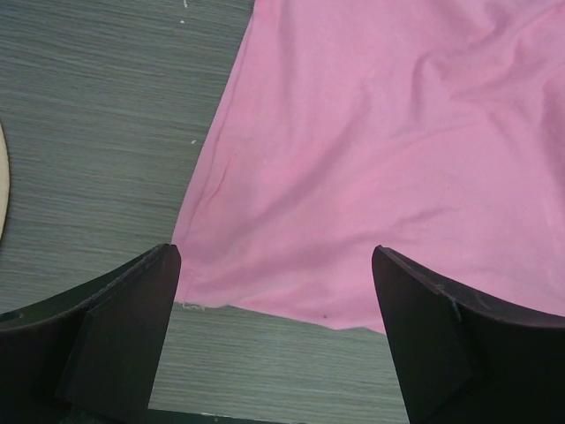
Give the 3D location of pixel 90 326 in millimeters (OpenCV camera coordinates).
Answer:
(-45, 26, 80)

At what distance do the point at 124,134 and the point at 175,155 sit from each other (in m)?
0.043

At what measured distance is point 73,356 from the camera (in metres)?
0.074

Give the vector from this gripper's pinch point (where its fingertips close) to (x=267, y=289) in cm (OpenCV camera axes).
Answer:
(-1.0, 4.2, 13.1)

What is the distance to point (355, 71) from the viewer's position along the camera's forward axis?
0.295 metres

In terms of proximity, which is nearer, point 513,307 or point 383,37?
point 513,307

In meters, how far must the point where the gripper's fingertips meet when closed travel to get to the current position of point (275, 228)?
0.134

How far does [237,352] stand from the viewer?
278mm

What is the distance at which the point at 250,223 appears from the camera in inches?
11.09

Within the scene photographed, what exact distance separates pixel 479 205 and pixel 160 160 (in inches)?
10.71

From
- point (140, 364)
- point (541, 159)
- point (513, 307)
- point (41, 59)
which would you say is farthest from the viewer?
point (541, 159)

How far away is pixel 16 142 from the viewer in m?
0.272

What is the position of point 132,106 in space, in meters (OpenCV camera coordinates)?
(-0.122, -0.087, 0.280)

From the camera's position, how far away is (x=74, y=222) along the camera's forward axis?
0.894 ft

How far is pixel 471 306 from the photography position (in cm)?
8.3

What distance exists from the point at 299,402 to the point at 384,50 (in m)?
0.303

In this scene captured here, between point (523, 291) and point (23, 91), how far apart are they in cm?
44.7

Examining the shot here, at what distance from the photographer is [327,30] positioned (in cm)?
29.4

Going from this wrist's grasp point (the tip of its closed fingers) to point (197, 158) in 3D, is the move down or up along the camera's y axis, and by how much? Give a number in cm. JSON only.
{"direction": "up", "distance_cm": 6.3}

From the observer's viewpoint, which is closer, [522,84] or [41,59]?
[41,59]

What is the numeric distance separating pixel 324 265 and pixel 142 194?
6.21 inches

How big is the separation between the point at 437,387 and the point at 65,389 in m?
0.088

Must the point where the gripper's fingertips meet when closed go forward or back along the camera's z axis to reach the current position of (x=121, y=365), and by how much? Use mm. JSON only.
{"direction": "back", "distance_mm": 53}

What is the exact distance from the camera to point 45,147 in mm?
273

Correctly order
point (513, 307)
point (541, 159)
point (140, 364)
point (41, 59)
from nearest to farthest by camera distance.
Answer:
point (513, 307) → point (140, 364) → point (41, 59) → point (541, 159)

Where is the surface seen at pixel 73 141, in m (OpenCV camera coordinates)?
(-0.168, -0.058, 0.275)

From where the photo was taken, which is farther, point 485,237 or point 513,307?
point 485,237
